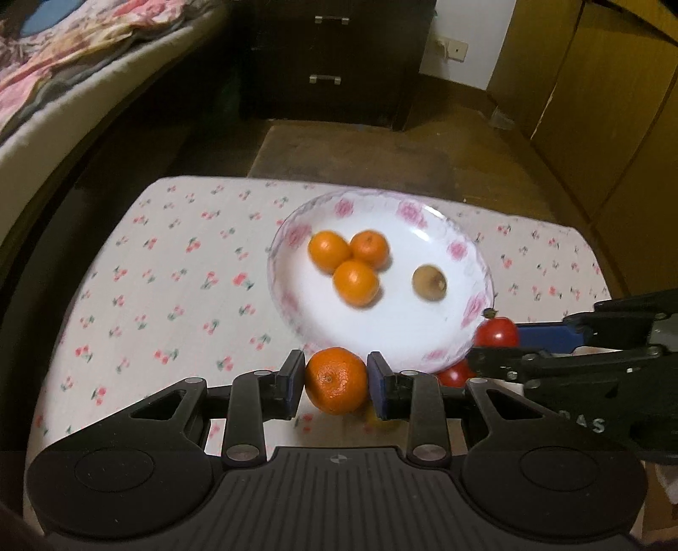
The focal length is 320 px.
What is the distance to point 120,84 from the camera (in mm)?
275

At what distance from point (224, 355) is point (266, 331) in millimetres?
38

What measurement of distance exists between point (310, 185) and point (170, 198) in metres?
0.160

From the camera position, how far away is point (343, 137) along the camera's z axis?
0.434m

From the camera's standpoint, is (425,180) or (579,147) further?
(579,147)

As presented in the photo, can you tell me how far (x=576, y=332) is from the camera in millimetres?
140

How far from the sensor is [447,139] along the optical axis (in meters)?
0.992

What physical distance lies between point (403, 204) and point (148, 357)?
0.267 meters

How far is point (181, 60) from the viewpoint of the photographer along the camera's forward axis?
1.428ft

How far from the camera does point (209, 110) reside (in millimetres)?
692

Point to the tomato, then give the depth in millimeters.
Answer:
[497,333], 169 millimeters

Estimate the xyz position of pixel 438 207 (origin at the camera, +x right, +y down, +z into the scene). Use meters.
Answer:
(0.111, -0.087, 0.332)

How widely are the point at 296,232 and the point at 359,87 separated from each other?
80.0cm

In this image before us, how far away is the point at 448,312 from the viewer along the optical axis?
0.839 feet

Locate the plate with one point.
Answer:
(428, 356)

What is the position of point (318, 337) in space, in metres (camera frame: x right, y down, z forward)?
(-0.013, 0.035, 0.219)

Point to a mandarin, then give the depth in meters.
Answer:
(337,380), 0.140 meters

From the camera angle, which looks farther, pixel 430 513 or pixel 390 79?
pixel 390 79

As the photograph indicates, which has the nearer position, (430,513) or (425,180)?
(430,513)

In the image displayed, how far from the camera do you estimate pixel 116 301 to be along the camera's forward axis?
0.231m
